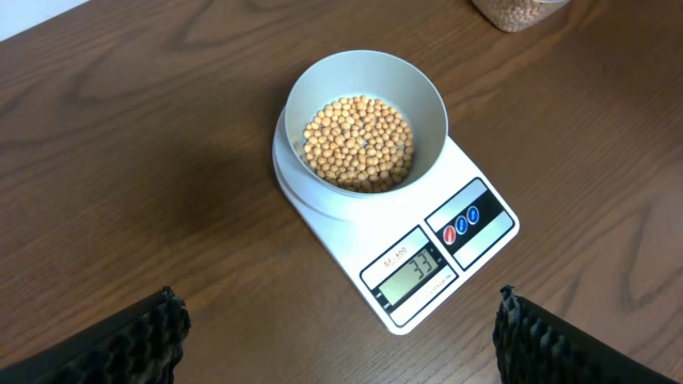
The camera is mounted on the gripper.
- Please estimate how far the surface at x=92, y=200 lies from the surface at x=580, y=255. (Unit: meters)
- 0.44m or so.
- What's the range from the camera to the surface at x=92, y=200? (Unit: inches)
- I'd say 12in.
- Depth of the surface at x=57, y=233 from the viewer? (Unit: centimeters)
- About 29cm from the camera.
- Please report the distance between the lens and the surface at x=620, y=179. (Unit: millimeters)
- About 345mm.
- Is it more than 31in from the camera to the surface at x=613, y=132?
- no
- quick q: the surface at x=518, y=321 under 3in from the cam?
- no
